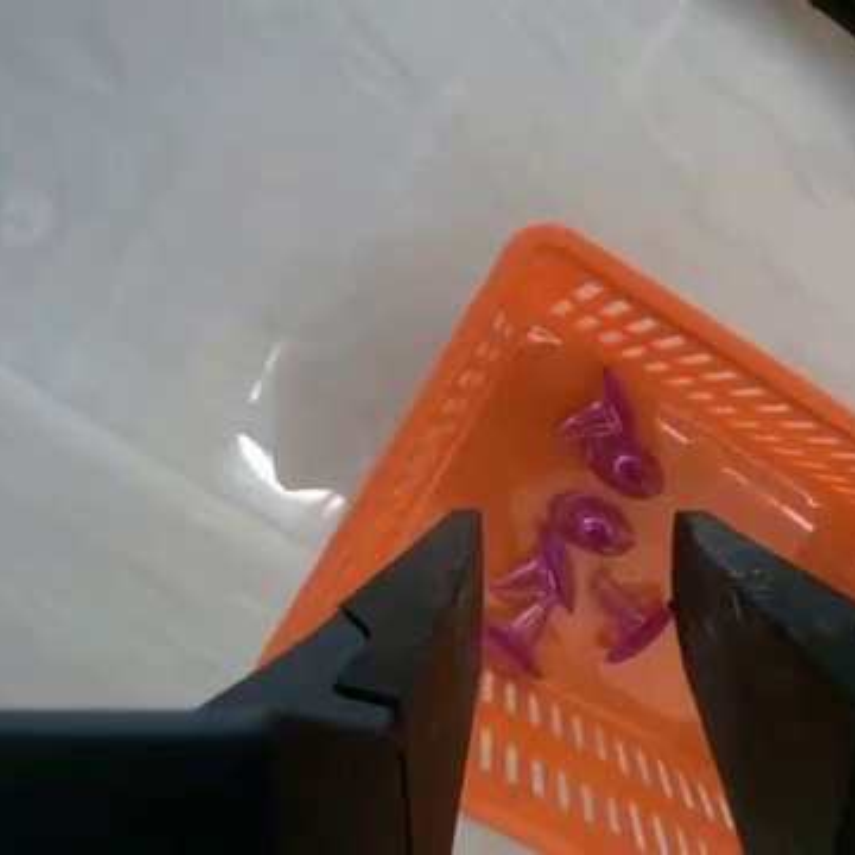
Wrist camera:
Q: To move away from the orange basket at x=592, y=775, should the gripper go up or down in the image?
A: up
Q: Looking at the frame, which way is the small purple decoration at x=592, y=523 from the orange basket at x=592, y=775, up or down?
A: up
